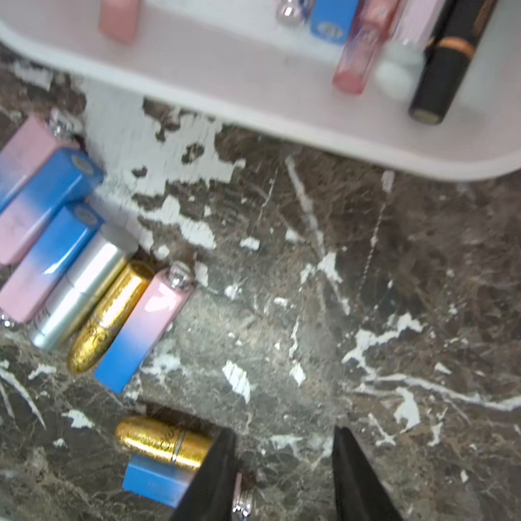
**Question:** What's the approach distance from the fingertips to the gold tube seen at (107, 319)? Round it.
**Answer:** 8 cm.

**Question:** Determine the lateral and vertical displacement of the end effector required to align it with the lipstick seen at (450, 57) in the gripper's frame. Round it.
**Answer:** 8 cm to the right, 9 cm up.

**Question:** Tell me whether the gold tube seen at (107, 319) is left or right of the end effector.
**Answer:** Left.

**Question:** how far till the fingertips are even with the lipstick seen at (450, 57)
Round it.
**Answer:** 11 cm.

